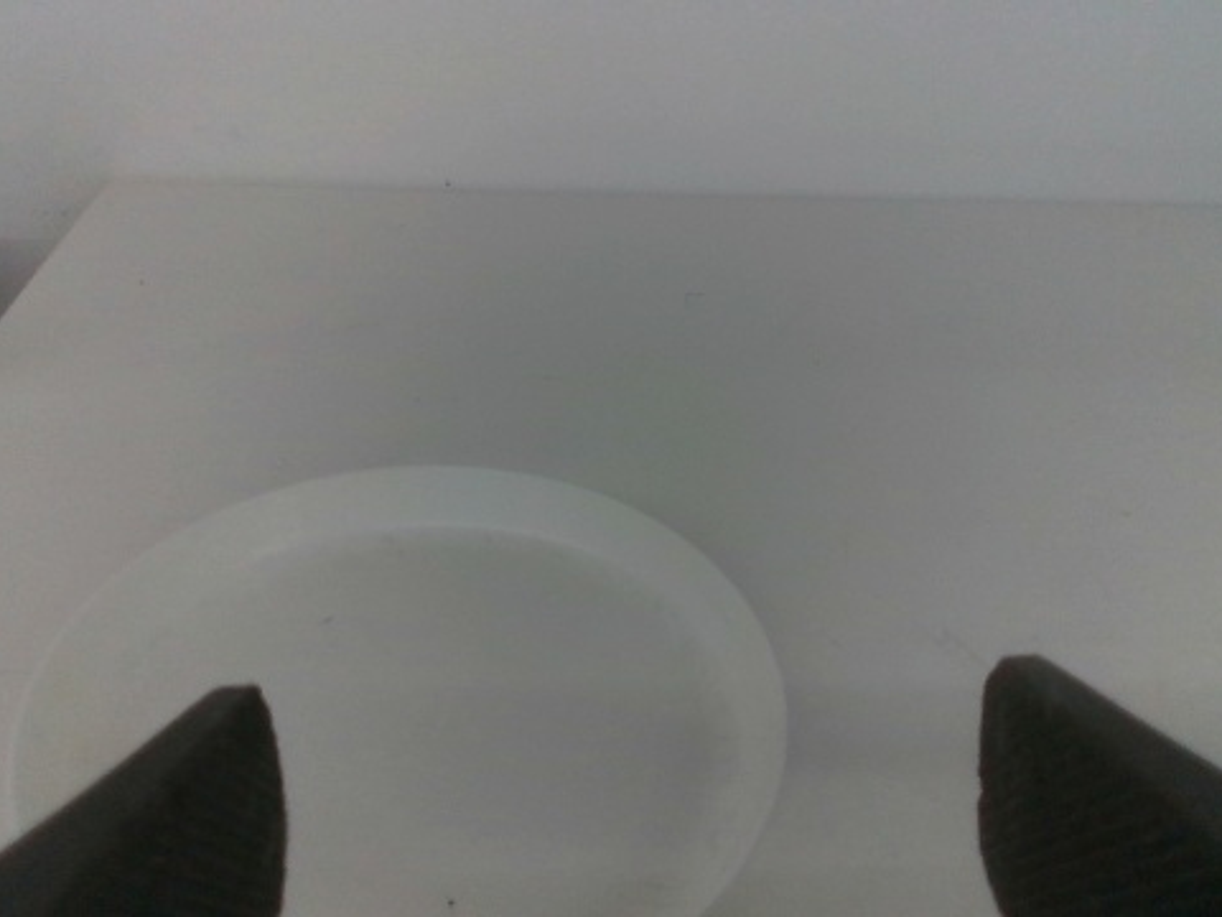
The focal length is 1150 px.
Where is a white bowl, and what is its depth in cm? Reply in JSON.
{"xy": [403, 673], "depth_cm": 32.7}
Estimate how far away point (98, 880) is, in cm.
8.1
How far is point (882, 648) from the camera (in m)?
0.346
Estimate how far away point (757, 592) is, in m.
0.367
